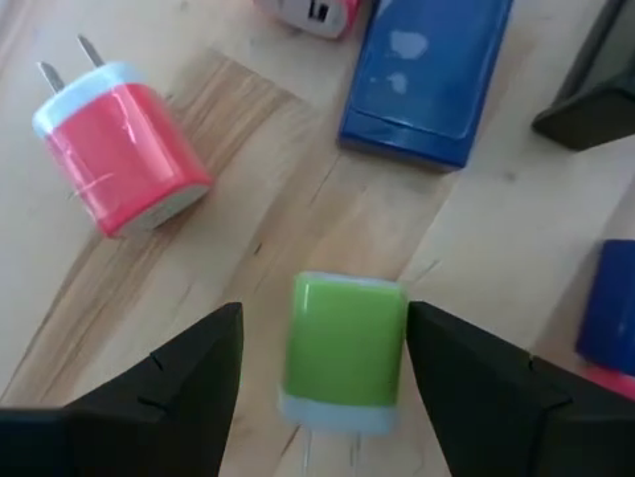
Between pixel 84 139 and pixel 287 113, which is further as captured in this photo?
pixel 287 113

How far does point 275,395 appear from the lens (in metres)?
0.124

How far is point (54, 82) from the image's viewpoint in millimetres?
119

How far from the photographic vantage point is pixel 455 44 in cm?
10.6

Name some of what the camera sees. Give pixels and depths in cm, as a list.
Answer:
- green charger (345, 347): 9.6 cm
- pink charger (121, 147): 9.4 cm
- navy block (434, 72): 10.7 cm
- black block (623, 72): 9.7 cm

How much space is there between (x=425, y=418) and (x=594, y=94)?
3.68 inches

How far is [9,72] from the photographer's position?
0.120 metres

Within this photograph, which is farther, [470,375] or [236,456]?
[236,456]

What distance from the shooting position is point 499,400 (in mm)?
70

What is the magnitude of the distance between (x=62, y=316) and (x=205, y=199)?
0.055 metres

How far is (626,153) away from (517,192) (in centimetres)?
3.3

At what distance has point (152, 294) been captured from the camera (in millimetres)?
123

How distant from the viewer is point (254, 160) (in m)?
0.124

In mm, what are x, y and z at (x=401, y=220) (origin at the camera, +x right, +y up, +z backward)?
(24, 5, -125)

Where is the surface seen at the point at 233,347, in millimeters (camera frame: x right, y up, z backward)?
(-18, -23, -89)

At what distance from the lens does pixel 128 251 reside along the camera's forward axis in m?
0.123

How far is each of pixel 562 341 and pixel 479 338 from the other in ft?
0.195

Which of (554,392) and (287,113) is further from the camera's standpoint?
(287,113)
